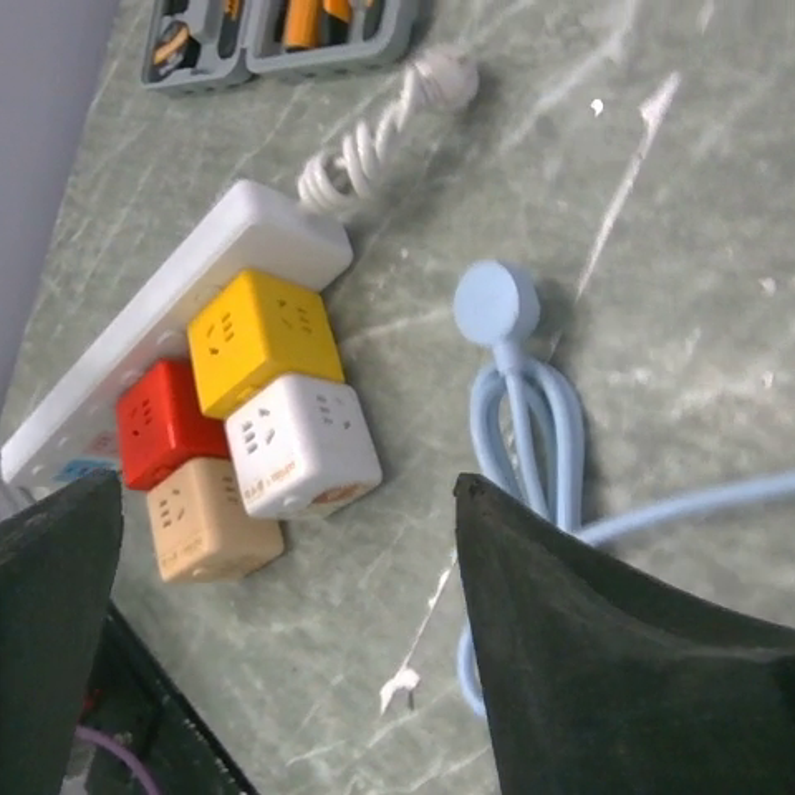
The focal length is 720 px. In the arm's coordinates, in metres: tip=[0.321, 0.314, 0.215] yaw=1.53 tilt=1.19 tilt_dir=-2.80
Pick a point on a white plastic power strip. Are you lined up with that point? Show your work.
White plastic power strip: pixel (255, 232)
Going straight down, the gripper lands at: (643, 499)
Error right in the picture ~ -0.152 m
Error up in the picture ~ 0.136 m
Picture right, in the arm's axes = (cos(yaw), sin(yaw)) = (cos(1.53), sin(1.53)) = (0.041, 0.999)
Picture up, in the arm's axes = (-sin(yaw), cos(yaw)) = (-0.999, 0.041)
Move = error right * picture right + error up * picture up = -0.152 * (0.041, 0.999) + 0.136 * (-0.999, 0.041) = (-0.142, -0.146) m
Goal = tip + move = (0.321, 0.314) + (-0.142, -0.146) = (0.179, 0.168) m
Distance to move = sqrt((-0.142)**2 + (-0.146)**2) = 0.204 m
Lined up (within 0.02 m)? 0.204 >= 0.02, so no
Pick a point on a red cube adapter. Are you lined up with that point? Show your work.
Red cube adapter: pixel (168, 434)
Going straight down, the gripper lands at: (643, 499)
Error right in the picture ~ -0.232 m
Error up in the picture ~ 0.041 m
Picture right, in the arm's axes = (cos(yaw), sin(yaw)) = (cos(1.53), sin(1.53)) = (0.041, 0.999)
Picture up, in the arm's axes = (-sin(yaw), cos(yaw)) = (-0.999, 0.041)
Move = error right * picture right + error up * picture up = -0.232 * (0.041, 0.999) + 0.041 * (-0.999, 0.041) = (-0.050, -0.230) m
Goal = tip + move = (0.321, 0.314) + (-0.050, -0.230) = (0.271, 0.084) m
Distance to move = sqrt((-0.050)**2 + (-0.230)**2) = 0.235 m
Lined up (within 0.02 m)? 0.235 >= 0.02, so no
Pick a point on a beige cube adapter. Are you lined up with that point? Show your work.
Beige cube adapter: pixel (216, 545)
Going straight down, the gripper lands at: (643, 499)
Error right in the picture ~ -0.204 m
Error up in the picture ~ -0.021 m
Picture right, in the arm's axes = (cos(yaw), sin(yaw)) = (cos(1.53), sin(1.53)) = (0.041, 0.999)
Picture up, in the arm's axes = (-sin(yaw), cos(yaw)) = (-0.999, 0.041)
Move = error right * picture right + error up * picture up = -0.204 * (0.041, 0.999) + (-0.021) * (-0.999, 0.041) = (0.013, -0.205) m
Goal = tip + move = (0.321, 0.314) + (0.013, -0.205) = (0.334, 0.109) m
Distance to move = sqrt(0.013**2 + (-0.205)**2) = 0.205 m
Lined up (within 0.02 m)? 0.205 >= 0.02, so no
